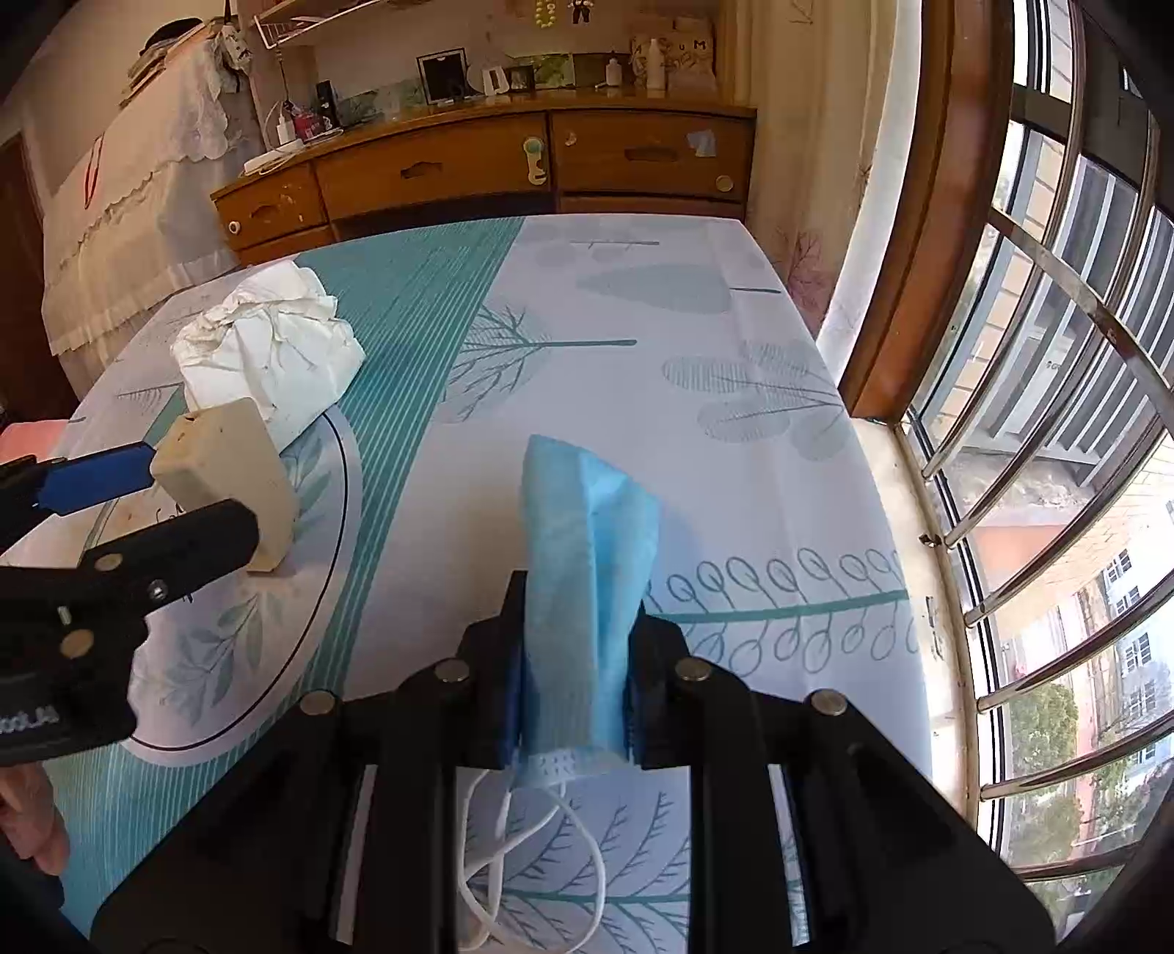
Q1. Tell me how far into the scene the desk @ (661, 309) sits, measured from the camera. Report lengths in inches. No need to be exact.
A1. 9 inches

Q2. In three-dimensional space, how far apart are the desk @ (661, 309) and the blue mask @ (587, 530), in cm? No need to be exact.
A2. 16 centimeters

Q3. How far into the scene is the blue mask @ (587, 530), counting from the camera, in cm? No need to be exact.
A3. 10 centimeters

